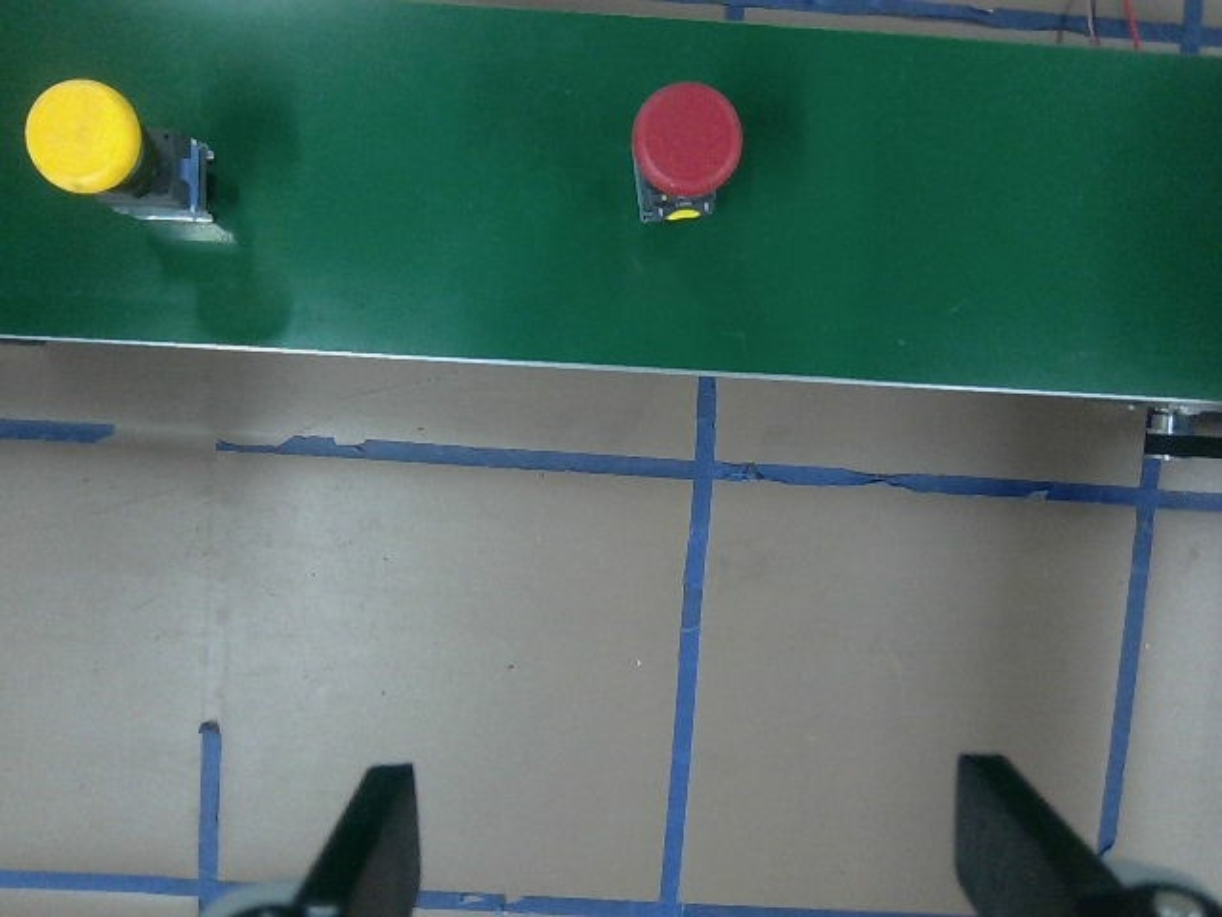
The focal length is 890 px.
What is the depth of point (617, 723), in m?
0.473
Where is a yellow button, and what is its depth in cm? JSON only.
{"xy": [83, 128], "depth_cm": 30.4}
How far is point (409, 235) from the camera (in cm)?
37.9
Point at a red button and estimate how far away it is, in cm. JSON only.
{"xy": [684, 132], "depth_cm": 32.3}
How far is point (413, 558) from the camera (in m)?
0.462
